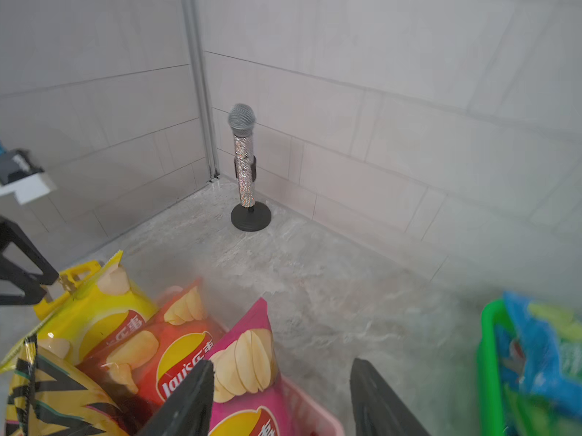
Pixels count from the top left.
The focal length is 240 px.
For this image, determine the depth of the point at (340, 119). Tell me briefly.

The camera is 53.3 cm from the point at (340, 119).

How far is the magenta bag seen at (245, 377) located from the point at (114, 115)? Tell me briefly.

Estimated: 60.6 cm.

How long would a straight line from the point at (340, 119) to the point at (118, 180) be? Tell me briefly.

Approximately 55.9 cm.

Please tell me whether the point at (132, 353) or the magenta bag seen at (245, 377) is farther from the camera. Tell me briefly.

The farther one is the point at (132, 353).

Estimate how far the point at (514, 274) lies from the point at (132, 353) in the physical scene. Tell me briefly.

approx 66.2 cm

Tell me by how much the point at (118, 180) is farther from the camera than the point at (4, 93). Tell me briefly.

Roughly 20.0 cm.

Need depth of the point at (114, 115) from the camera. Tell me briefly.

About 55.7 cm from the camera.

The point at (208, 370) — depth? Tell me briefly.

Depth: 7.6 cm.

